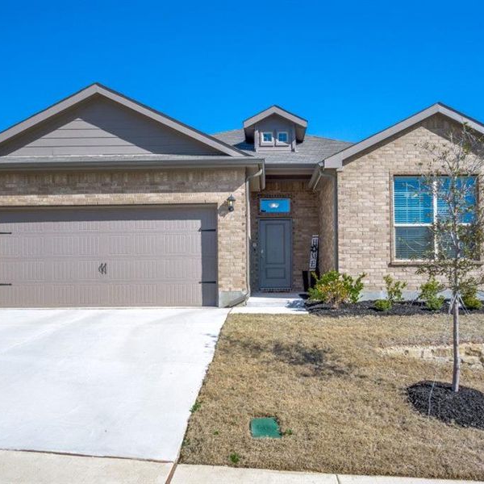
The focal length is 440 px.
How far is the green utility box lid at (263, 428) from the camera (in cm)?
432.4
